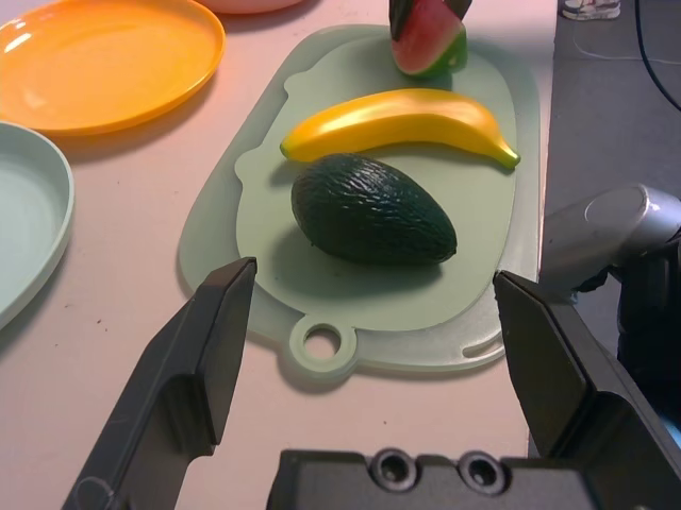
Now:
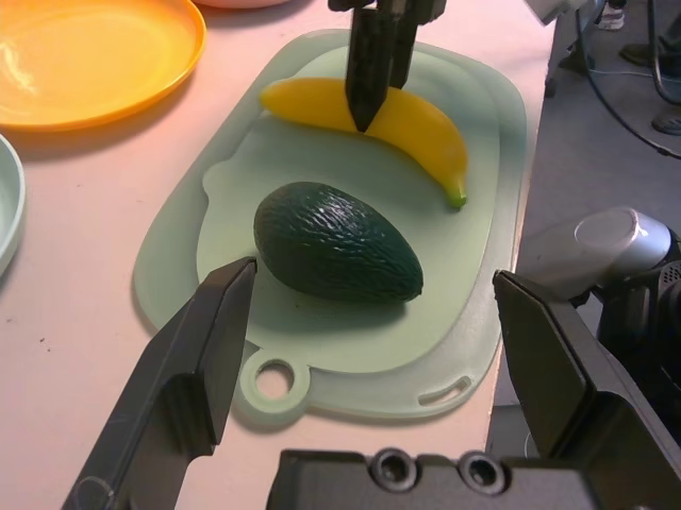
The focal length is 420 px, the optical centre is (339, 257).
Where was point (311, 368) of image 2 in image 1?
[356, 329]
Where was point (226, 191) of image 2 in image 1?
[257, 177]
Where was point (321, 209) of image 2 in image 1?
[357, 174]
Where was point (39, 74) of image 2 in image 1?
[73, 86]
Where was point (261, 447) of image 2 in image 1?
[313, 406]
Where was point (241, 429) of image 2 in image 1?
[293, 391]
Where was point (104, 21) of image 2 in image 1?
[128, 35]
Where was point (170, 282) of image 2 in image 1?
[213, 261]
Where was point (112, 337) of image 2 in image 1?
[163, 314]
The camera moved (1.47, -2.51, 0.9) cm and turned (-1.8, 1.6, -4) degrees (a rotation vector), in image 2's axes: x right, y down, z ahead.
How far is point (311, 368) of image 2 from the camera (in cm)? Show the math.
Match in image 1: (356, 329)
Lens distortion: small
Corrected for the turn = (356, 329) rotated by (1.8, -1.6, 4) degrees = (340, 316)
Disparity in y = 316 - 368 = -52 px
Pixels from centre = 316 - 257 = 59 px
Depth = (focal length · move down - pixels from centre · move ahead) / disparity = (420 · (-2.51) - 59 · 0.9) / (-52) = (-1054.2 - 53.1) / (-52) = -1107.3 / (-52) = 21.3 cm
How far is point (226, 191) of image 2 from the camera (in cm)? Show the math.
Match in image 1: (257, 177)
Lens distortion: small
Corrected for the turn = (257, 177) rotated by (1.8, -1.6, 4) degrees = (250, 157)
Disparity in y = 157 - 191 = -34 px
Pixels from centre = 157 - 257 = -100 px
Depth = (focal length · move down - pixels from centre · move ahead) / disparity = (420 · (-2.51) - (-100) · 0.9) / (-34) = (-1054.2 - (-90)) / (-34) = -964.2 / (-34) = 28.4 cm
